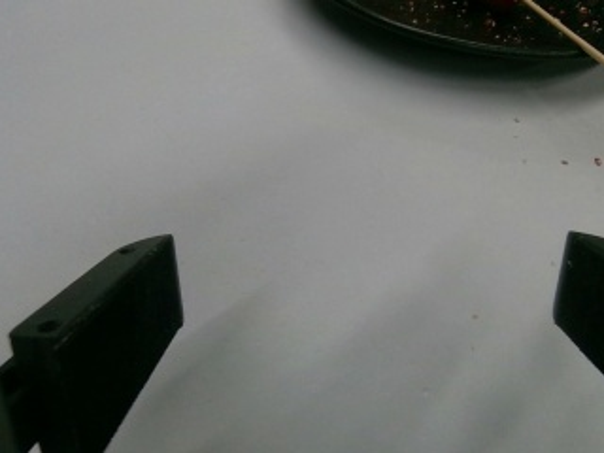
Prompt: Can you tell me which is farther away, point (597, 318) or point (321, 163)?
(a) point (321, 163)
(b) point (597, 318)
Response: (a) point (321, 163)

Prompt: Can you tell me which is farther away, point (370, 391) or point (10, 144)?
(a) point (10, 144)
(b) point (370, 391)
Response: (a) point (10, 144)

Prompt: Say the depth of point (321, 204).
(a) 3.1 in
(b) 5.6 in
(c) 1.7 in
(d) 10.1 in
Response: (b) 5.6 in

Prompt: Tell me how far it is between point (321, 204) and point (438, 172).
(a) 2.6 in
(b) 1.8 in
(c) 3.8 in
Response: (b) 1.8 in

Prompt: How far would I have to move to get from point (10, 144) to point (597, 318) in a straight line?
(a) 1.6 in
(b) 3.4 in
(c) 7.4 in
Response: (c) 7.4 in

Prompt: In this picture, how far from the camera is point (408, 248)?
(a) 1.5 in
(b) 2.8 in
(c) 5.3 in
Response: (c) 5.3 in

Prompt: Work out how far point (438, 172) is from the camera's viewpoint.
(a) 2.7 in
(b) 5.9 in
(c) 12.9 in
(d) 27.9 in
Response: (b) 5.9 in

